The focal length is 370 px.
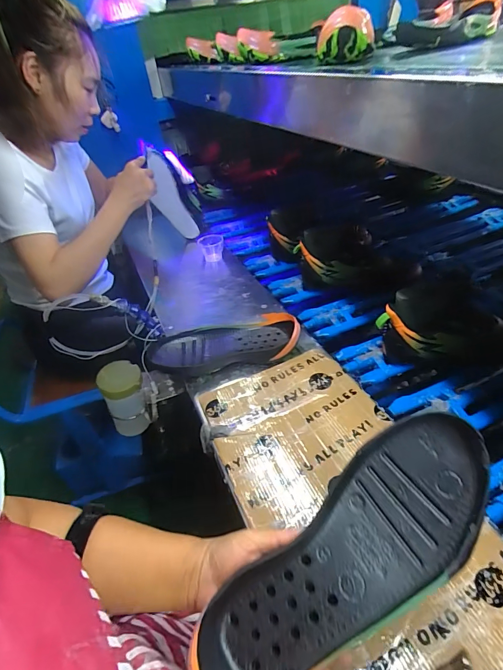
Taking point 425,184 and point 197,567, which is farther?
point 425,184

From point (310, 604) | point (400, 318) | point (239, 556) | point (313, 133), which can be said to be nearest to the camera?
point (310, 604)

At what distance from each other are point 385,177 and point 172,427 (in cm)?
111.0

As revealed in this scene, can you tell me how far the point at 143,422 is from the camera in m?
0.68

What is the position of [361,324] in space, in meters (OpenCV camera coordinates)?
(0.225, -0.022, 0.748)

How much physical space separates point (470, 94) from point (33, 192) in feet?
2.36

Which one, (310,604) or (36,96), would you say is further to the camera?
(36,96)

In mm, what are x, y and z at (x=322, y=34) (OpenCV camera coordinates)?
(110, -464, 566)

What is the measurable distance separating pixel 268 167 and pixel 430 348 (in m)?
1.24

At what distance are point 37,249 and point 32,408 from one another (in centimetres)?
44.5

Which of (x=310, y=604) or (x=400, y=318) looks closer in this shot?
(x=310, y=604)

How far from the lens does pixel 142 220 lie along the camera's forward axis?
1.09m

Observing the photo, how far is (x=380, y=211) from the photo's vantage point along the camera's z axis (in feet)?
3.88

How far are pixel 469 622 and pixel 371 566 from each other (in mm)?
131

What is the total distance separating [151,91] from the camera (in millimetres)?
1185

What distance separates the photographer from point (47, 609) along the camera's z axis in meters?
0.21

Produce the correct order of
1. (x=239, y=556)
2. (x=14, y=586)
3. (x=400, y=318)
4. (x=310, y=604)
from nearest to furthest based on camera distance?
(x=14, y=586)
(x=310, y=604)
(x=239, y=556)
(x=400, y=318)

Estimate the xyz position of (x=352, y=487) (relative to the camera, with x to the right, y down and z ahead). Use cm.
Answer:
(8.8, 13.4, 32.0)

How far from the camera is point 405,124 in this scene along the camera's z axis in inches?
15.47

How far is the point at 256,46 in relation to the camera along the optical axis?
0.77m

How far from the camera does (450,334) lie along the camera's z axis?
0.59 metres

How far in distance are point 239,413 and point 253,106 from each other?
0.57 meters

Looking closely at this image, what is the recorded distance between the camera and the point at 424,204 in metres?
1.14
